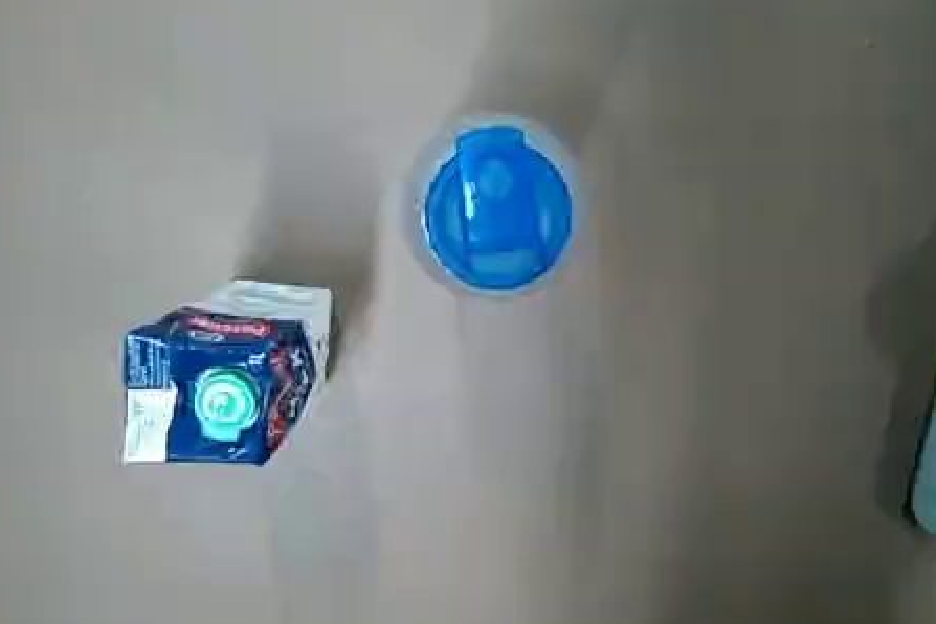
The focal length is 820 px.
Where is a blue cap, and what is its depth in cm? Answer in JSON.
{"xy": [501, 199], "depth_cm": 33.2}
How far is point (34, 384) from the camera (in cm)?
60.4
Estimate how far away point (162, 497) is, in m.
0.632
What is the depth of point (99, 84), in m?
0.548
